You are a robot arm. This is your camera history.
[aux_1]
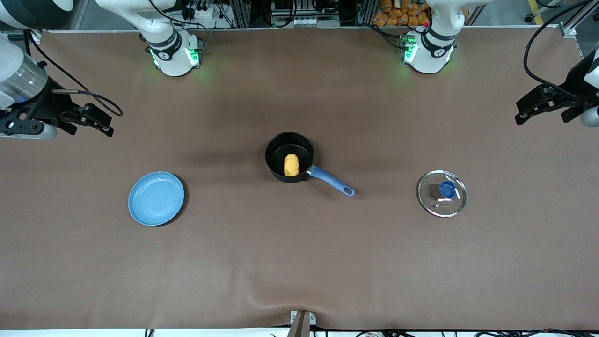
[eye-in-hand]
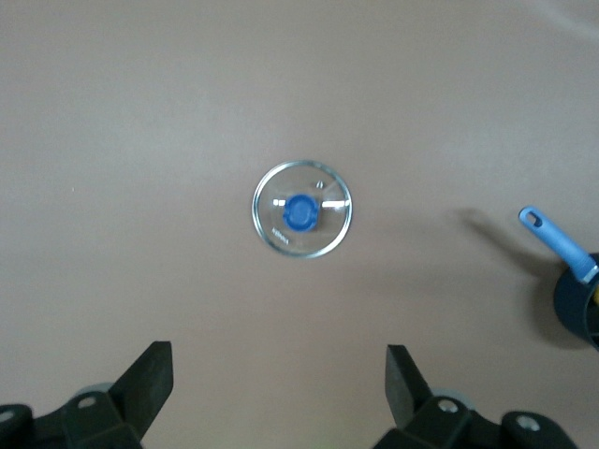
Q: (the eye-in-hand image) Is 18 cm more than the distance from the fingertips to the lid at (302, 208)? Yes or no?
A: no
